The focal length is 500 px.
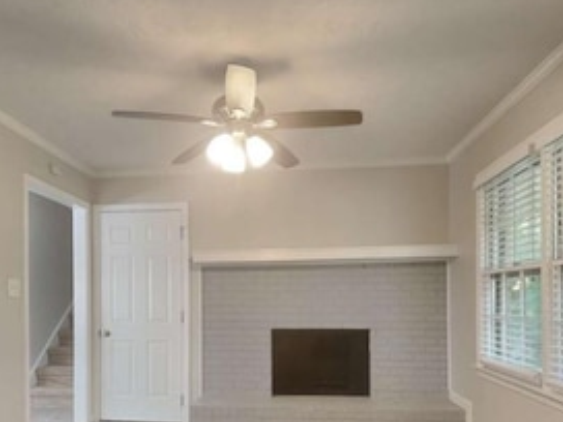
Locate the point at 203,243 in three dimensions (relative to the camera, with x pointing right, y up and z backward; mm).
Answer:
(-749, -340, -4698)

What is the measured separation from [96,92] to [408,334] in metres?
3.22

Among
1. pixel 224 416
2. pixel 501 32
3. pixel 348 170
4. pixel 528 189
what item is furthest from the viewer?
pixel 348 170

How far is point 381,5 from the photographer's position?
2358mm

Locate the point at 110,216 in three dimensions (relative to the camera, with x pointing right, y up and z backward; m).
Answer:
(-1.67, -0.09, -4.80)

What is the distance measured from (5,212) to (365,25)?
2.56 meters

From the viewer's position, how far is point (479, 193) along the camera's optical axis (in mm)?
3908

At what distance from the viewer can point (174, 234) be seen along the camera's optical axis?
4726 mm

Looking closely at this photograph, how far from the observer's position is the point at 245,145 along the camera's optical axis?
2.82 meters

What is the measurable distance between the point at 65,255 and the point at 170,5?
18.3ft

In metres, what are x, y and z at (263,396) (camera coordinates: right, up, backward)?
(-0.17, -1.72, -4.37)

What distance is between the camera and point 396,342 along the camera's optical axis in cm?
449

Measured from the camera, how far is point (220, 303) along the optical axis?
4.63 m

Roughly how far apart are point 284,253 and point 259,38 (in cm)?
225

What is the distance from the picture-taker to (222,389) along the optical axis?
4469 millimetres

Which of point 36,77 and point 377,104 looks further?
point 377,104

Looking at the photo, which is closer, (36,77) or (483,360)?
(36,77)

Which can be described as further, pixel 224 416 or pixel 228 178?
pixel 228 178

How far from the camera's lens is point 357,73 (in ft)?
9.83

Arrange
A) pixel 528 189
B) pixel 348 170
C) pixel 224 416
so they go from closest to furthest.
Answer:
pixel 528 189
pixel 224 416
pixel 348 170

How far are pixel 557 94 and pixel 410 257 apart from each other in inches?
74.1

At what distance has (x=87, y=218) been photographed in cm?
474

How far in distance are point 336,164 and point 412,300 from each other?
4.65 ft
